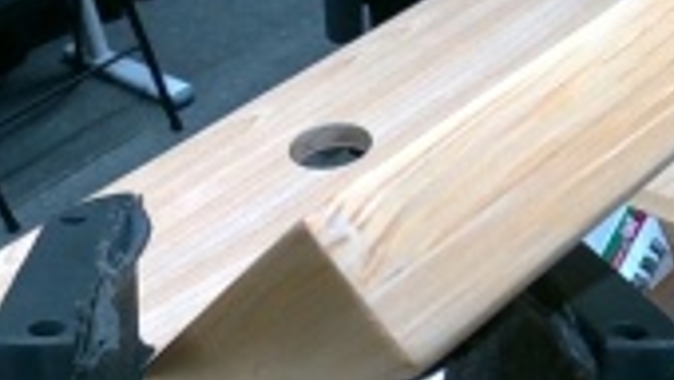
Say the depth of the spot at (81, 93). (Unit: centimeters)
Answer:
approx. 213.7 centimeters
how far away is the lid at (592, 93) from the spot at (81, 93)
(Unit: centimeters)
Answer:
approx. 216.7 centimeters
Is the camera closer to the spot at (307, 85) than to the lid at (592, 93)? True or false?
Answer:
false
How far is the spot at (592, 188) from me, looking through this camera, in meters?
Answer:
approx. 0.084 meters
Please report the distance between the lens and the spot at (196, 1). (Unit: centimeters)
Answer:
approx. 256.3 centimeters
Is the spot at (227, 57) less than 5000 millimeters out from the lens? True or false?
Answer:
true
